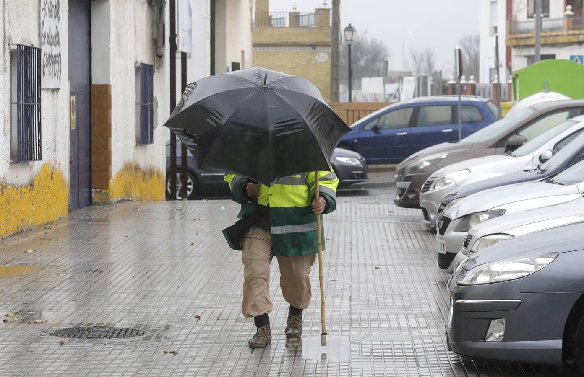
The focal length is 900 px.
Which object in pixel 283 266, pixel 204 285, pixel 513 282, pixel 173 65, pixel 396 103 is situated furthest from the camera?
pixel 396 103

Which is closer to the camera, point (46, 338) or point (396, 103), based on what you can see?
point (46, 338)

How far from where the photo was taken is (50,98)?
39.9 feet

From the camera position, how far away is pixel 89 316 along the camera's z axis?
6848mm

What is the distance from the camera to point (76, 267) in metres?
8.88

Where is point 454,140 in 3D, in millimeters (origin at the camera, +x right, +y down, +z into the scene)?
(3755, -1100, 20703)

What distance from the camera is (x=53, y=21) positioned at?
12094mm

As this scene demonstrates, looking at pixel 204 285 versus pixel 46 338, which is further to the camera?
pixel 204 285

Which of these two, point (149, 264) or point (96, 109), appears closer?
point (149, 264)

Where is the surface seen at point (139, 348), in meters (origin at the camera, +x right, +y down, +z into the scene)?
(-1.01, 1.06, 5.91)

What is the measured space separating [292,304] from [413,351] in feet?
2.89

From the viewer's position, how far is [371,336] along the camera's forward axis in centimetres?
629

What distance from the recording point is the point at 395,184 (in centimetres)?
1340

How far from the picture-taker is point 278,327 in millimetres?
6570

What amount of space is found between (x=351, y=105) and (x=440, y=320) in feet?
75.8

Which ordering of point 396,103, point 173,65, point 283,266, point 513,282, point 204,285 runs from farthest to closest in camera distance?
point 396,103
point 173,65
point 204,285
point 283,266
point 513,282

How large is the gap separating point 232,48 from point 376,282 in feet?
72.5

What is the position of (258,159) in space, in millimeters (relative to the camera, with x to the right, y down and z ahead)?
(-206, -177, 5535)

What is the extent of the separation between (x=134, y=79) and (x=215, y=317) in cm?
1002

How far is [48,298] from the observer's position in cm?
743

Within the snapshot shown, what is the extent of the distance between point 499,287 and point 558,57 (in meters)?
51.1

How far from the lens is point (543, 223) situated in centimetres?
654

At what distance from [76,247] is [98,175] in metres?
4.64
